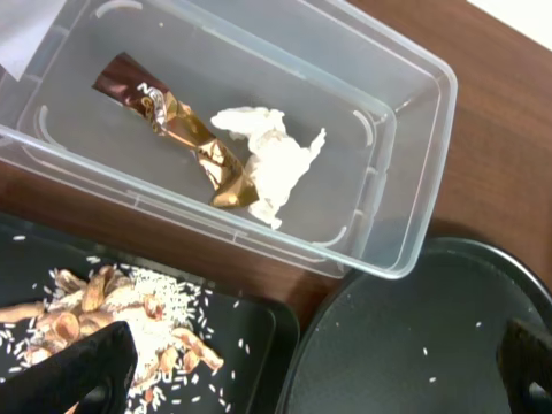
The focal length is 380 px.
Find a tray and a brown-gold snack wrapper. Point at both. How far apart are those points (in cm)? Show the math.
Tray: at (0, 265), depth ≈ 26.8 cm
Brown-gold snack wrapper: at (128, 84), depth ≈ 27.9 cm
Gap in the image plane ≈ 16.0 cm
Depth gap = 27.9 - 26.8 = 1.1 cm
Distance = √(gap in the image plane² + depth gap²) = √(16.0² + 1.1²) = 16.0 cm
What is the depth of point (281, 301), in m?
0.322
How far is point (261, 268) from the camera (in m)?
0.336
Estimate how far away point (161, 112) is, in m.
0.293
